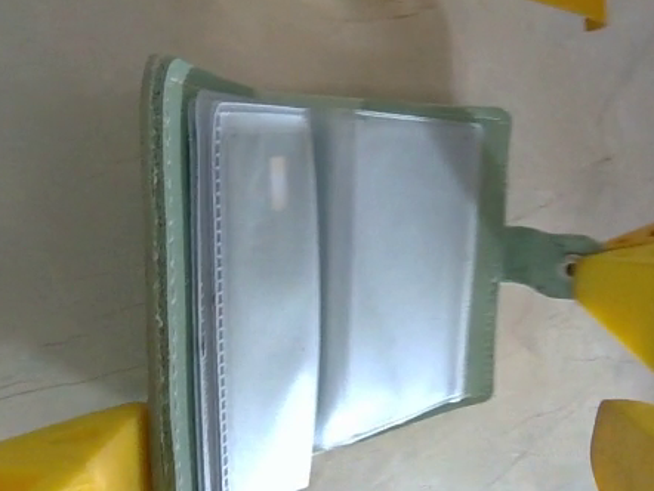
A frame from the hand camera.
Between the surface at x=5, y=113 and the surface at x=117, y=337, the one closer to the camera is the surface at x=5, y=113.
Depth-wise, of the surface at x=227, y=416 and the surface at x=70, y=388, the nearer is the surface at x=227, y=416.
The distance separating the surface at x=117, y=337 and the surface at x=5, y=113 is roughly 55 millimetres.
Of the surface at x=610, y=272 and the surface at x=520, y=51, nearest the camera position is the surface at x=610, y=272.
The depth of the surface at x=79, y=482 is 72 millimetres.
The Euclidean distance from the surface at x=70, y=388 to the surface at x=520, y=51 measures 176 millimetres.
